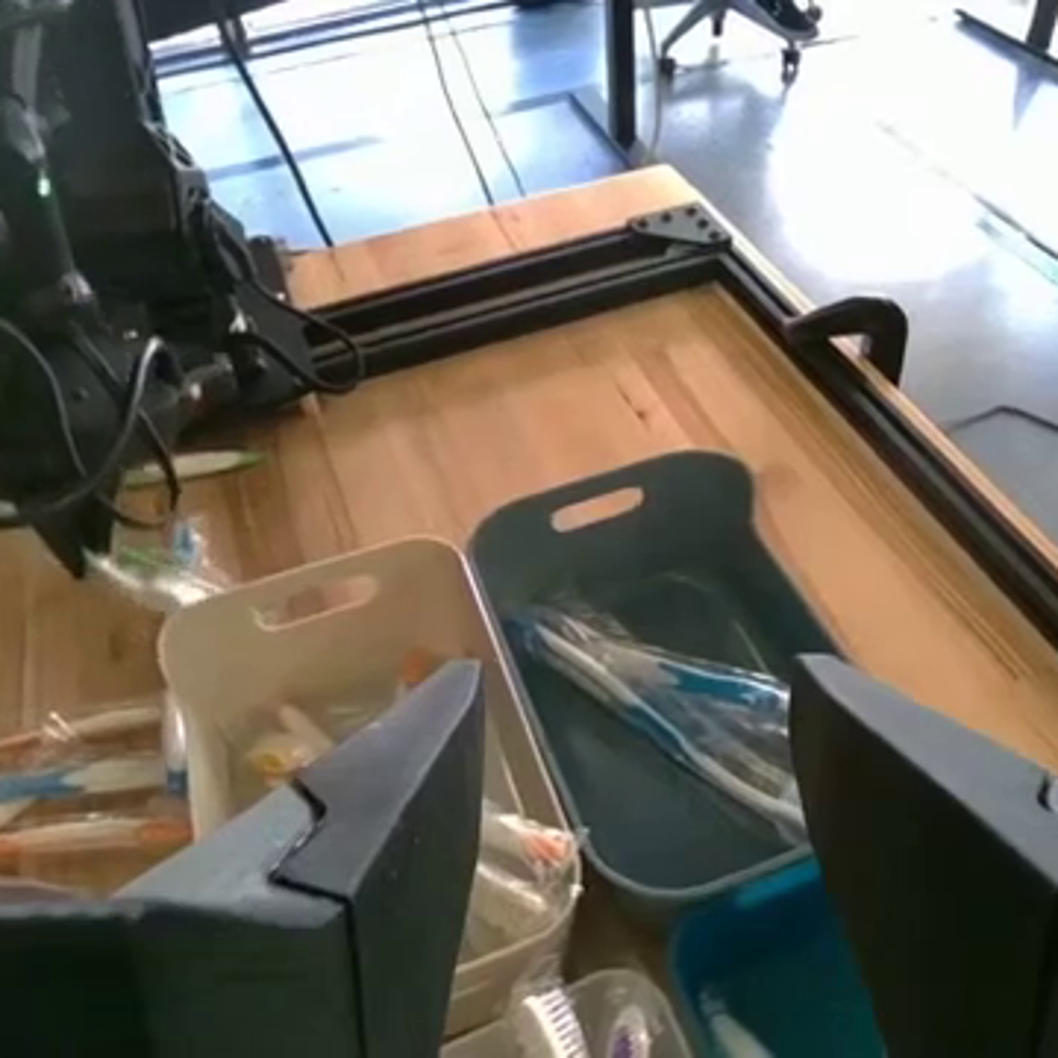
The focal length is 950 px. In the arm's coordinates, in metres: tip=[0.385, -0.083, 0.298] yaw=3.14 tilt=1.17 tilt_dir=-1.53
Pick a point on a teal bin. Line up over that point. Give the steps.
Teal bin: at (756, 950)
Spot straight below the gripper: below the image
Gap right in the image ≈ 0.032 m
Gap up in the image ≈ 0.077 m
Image right, in the arm's axes = (cos(yaw), sin(yaw)) = (cos(3.14), sin(3.14)) = (-1.000, 0.002)
Image up, in the arm's axes = (-sin(yaw), cos(yaw)) = (-0.002, -1.000)
Move = gap right × image right + gap up × image up = 0.032 × (-1.000, 0.002) + 0.077 × (-0.002, -1.000) = (-0.032, -0.077) m
Target = tip + move = (0.385, -0.083) + (-0.032, -0.077) = (0.353, -0.160) m
Length of the move = √((-0.032)² + (-0.077)²) = 0.083 m
Lined up before moving (within 0.02 m)? 0.083 ≥ 0.02, so no
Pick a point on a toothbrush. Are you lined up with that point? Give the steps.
Toothbrush: at (136, 774)
Spot straight below the gripper: below the image
Gap right in the image ≈ -0.238 m
Gap up in the image ≈ 0.171 m
Image right, in the arm's axes = (cos(yaw), sin(yaw)) = (cos(3.14), sin(3.14)) = (-1.000, 0.002)
Image up, in the arm's axes = (-sin(yaw), cos(yaw)) = (-0.002, -1.000)
Move = gap right × image right + gap up × image up = -0.238 × (-1.000, 0.002) + 0.171 × (-0.002, -1.000) = (0.238, -0.171) m
Target = tip + move = (0.385, -0.083) + (0.238, -0.171) = (0.623, -0.254) m
Length of the move = √(0.238² + (-0.171)²) = 0.293 m
Lined up (within 0.02 m)? 0.293 ≥ 0.02, so no
